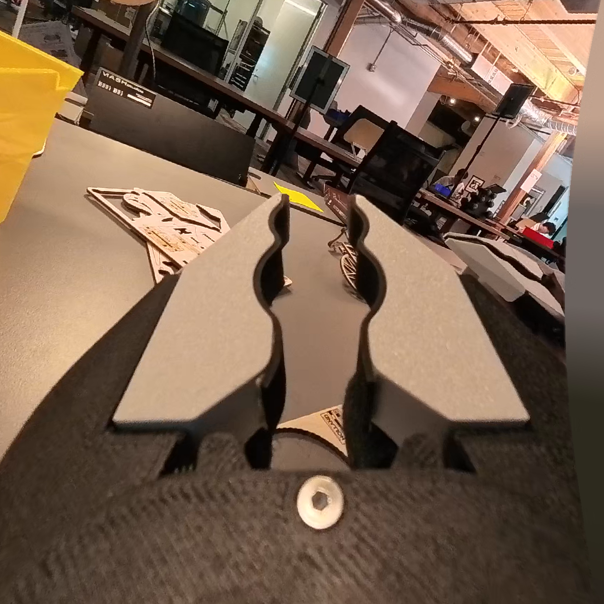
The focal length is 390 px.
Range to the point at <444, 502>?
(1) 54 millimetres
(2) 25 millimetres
1
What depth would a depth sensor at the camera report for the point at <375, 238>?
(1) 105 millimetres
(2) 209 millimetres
1
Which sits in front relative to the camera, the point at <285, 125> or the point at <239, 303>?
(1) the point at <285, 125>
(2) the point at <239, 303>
2
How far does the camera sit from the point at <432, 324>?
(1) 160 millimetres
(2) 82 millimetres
2
